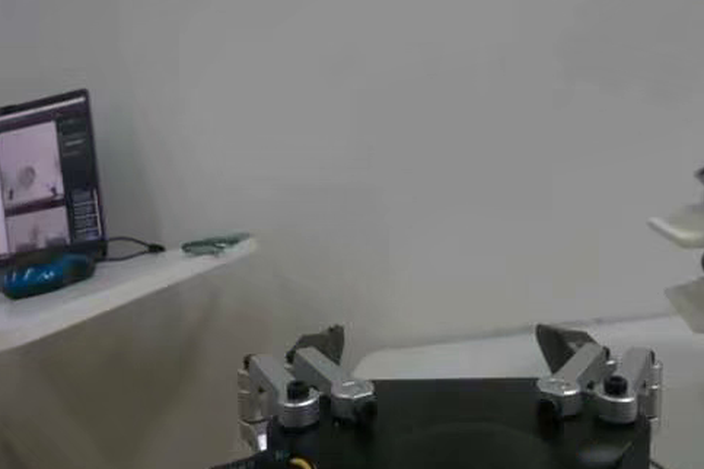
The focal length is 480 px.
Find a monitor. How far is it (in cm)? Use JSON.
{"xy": [22, 171], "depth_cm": 72.2}
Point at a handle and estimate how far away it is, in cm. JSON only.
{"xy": [701, 227], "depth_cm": 30.7}
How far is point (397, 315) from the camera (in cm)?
73.2
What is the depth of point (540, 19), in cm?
63.3
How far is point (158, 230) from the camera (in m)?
0.794
